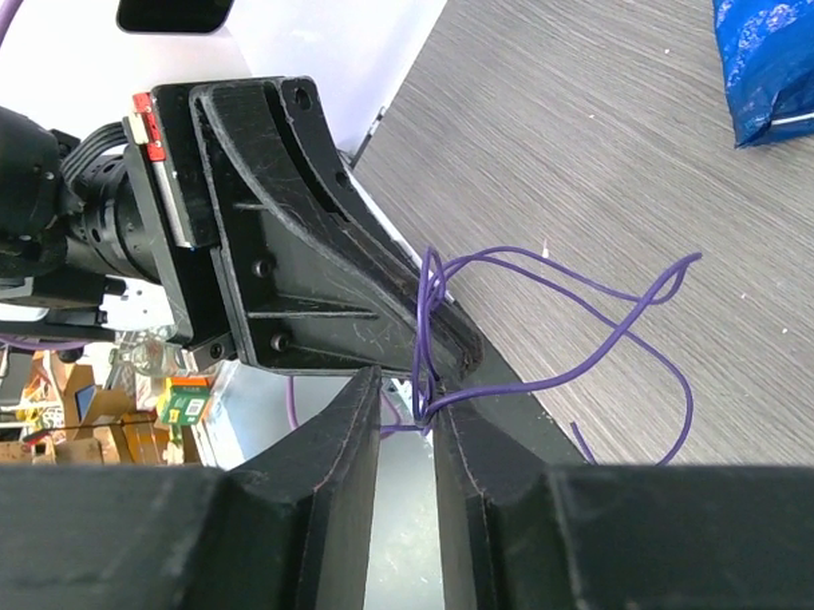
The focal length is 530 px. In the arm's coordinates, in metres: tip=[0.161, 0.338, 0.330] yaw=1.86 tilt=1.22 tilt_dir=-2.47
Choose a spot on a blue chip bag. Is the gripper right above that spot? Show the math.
Blue chip bag: at (779, 47)
Where the gripper would land: (727, 406)
Offset right in the image ≈ 0.063 m
Offset up in the image ≈ 0.228 m
Image right, in the arm's axes = (cos(yaw), sin(yaw)) = (cos(1.86), sin(1.86)) = (-0.285, 0.958)
Image up, in the arm's axes = (-sin(yaw), cos(yaw)) = (-0.958, -0.285)
Move = offset right × image right + offset up × image up = 0.063 × (-0.285, 0.958) + 0.228 × (-0.958, -0.285) = (-0.236, -0.005) m
Target = tip + move = (0.161, 0.338) + (-0.236, -0.005) = (-0.075, 0.333) m
Length of the move = √((-0.236)² + (-0.005)²) = 0.236 m
Lined up (within 0.02 m)? 0.236 ≥ 0.02, so no
